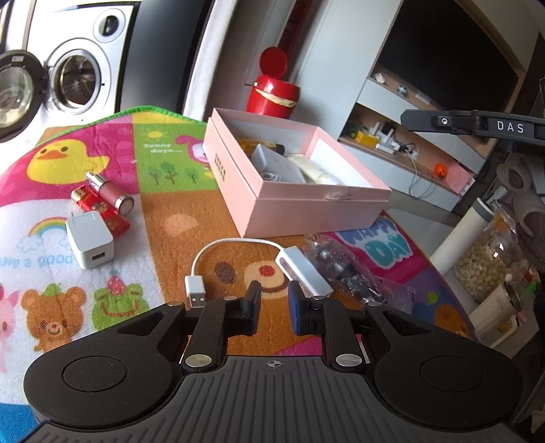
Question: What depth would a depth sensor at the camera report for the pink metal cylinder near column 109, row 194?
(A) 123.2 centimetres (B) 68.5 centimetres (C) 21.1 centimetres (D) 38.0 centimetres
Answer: C

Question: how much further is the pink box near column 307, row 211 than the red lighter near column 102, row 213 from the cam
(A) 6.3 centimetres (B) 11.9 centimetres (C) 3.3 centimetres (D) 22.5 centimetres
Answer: A

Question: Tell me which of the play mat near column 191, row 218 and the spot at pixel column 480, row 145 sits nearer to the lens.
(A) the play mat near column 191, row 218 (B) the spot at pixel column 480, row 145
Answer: A

